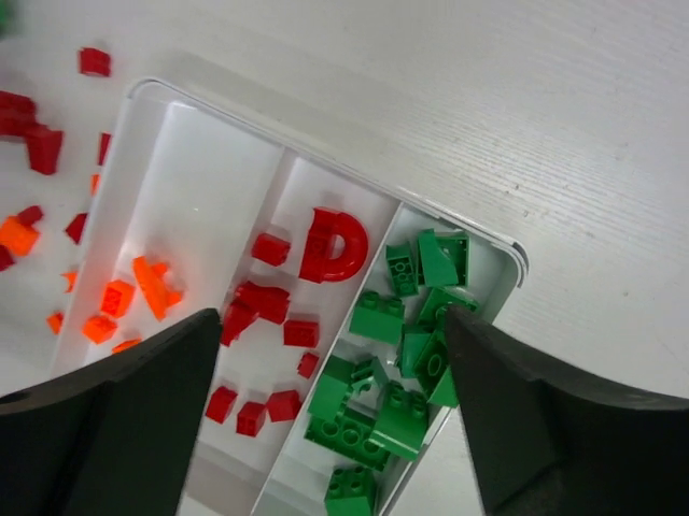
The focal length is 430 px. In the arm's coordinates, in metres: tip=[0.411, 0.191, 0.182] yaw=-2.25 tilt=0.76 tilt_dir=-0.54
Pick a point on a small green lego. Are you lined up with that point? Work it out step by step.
Small green lego: pixel (379, 316)
Where the gripper would land if it went straight down: (365, 269)
Offset right in the picture ≈ 0.008 m
Offset up in the picture ≈ -0.029 m
Picture right, in the arm's axes = (cos(yaw), sin(yaw)) = (cos(-2.25), sin(-2.25)) = (-0.628, -0.778)
Picture up, in the arm's axes = (-sin(yaw), cos(yaw)) = (0.778, -0.628)
Move = offset right × picture right + offset up × picture up = 0.008 × (-0.628, -0.778) + (-0.029) × (0.778, -0.628) = (-0.028, 0.012) m
New position = tip + move = (0.411, 0.191) + (-0.028, 0.012) = (0.383, 0.203) m
Distance to move = √((-0.028)² + 0.012²) = 0.030 m
Lined up (within 0.02 m)? 0.030 ≥ 0.02, so no
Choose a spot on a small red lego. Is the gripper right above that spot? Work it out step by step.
Small red lego: pixel (283, 403)
Where the gripper would land if it went straight down: (365, 269)
Offset right in the picture ≈ -0.063 m
Offset up in the picture ≈ -0.102 m
Picture right, in the arm's axes = (cos(yaw), sin(yaw)) = (cos(-2.25), sin(-2.25)) = (-0.628, -0.778)
Picture up, in the arm's axes = (-sin(yaw), cos(yaw)) = (0.778, -0.628)
Move = offset right × picture right + offset up × picture up = -0.063 × (-0.628, -0.778) + (-0.102) × (0.778, -0.628) = (-0.040, 0.113) m
New position = tip + move = (0.411, 0.191) + (-0.040, 0.113) = (0.371, 0.304) m
Distance to move = √((-0.040)² + 0.113²) = 0.120 m
Lined up (within 0.02 m)? 0.120 ≥ 0.02, so no
